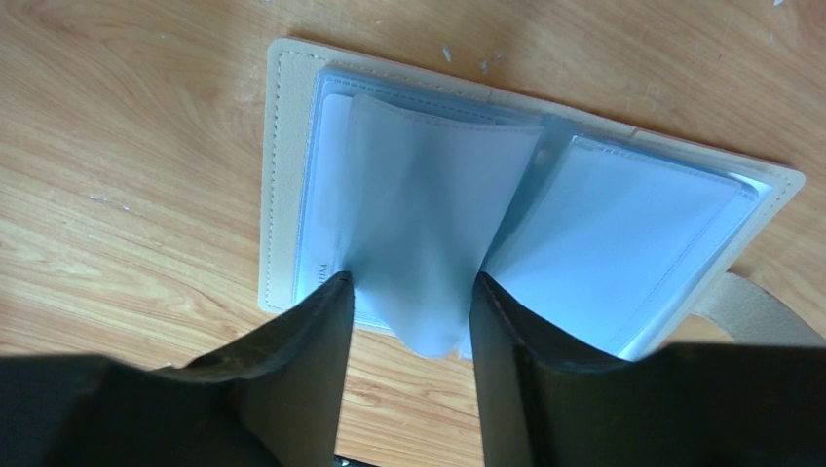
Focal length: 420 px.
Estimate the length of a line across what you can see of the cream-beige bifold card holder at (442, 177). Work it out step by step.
Physical size ≈ 18.8 cm
Edges: (263, 172), (780, 303)
Apparent size = √((780 - 263)² + (303 - 172)²) = 533 px
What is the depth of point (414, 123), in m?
0.111
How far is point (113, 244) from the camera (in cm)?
15.2
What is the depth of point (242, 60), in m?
0.114
